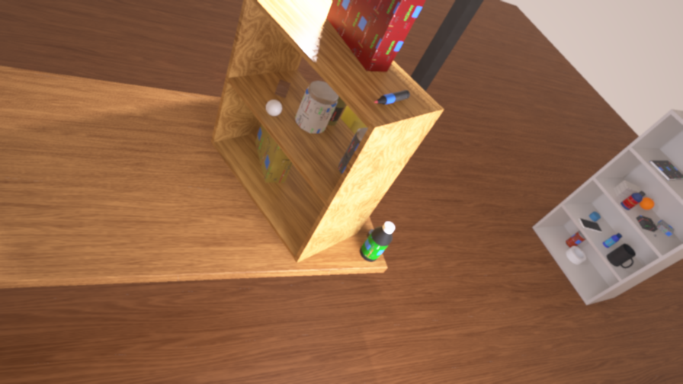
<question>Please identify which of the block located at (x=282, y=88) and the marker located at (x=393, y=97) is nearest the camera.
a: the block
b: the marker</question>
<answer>b</answer>
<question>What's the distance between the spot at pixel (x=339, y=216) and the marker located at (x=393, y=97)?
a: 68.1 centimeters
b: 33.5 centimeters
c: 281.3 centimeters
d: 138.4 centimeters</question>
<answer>b</answer>
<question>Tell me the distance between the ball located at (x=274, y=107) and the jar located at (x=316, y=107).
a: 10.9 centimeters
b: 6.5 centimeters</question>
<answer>a</answer>
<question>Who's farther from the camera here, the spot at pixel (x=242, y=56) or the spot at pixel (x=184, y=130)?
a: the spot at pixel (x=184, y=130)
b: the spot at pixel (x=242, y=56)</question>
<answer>a</answer>
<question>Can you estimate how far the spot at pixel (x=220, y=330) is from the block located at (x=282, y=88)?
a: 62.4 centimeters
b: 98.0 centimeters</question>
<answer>b</answer>
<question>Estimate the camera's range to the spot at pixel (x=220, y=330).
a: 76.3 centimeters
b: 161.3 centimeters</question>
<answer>b</answer>
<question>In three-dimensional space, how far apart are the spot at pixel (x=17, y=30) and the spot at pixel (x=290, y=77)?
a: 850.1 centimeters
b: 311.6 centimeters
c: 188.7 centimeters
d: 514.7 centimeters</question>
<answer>c</answer>
